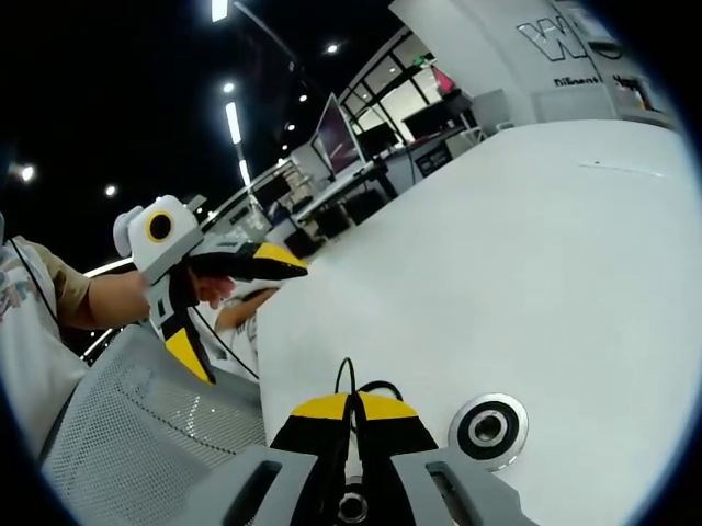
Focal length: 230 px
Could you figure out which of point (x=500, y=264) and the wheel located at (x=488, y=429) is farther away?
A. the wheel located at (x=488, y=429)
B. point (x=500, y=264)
B.
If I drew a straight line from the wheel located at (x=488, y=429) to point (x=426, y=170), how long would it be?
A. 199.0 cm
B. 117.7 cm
A.
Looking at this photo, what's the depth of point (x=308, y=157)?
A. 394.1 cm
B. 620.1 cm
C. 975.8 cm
A.
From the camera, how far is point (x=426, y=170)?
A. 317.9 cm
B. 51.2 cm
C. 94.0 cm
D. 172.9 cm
D.
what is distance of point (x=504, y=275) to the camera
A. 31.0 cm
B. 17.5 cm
B.
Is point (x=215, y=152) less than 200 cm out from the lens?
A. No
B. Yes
A.
